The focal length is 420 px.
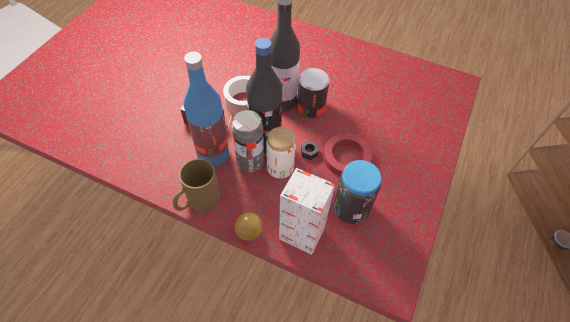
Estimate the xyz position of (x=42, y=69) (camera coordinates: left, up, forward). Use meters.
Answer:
(0.666, 0.251, 1.138)

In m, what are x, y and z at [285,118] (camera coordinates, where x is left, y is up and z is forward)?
(-0.001, 0.109, 1.061)

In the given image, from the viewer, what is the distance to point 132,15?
127.7 cm

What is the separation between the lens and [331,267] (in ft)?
2.767

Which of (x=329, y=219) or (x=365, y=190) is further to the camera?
(x=329, y=219)

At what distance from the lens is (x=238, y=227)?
837 mm

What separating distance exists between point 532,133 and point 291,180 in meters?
1.943

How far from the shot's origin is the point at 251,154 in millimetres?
903

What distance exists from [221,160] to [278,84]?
23.8 centimetres

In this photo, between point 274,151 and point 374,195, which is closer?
point 374,195

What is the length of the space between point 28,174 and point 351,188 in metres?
1.789

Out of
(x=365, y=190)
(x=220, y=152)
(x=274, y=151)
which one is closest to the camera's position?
(x=365, y=190)

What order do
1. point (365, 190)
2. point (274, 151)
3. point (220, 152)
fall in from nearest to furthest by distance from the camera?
1. point (365, 190)
2. point (274, 151)
3. point (220, 152)

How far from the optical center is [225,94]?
1036 mm

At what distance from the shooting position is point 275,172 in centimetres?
93.3

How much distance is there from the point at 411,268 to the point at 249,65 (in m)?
0.683

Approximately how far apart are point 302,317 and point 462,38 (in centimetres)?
197.8

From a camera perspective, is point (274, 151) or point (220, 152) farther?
point (220, 152)

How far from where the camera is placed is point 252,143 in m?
0.870

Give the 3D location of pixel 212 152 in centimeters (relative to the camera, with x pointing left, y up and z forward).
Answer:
(16.1, 1.9, 92.7)

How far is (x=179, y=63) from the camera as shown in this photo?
116.3 centimetres

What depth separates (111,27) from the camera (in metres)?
1.243

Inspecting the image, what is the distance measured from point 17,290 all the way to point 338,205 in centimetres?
149.2
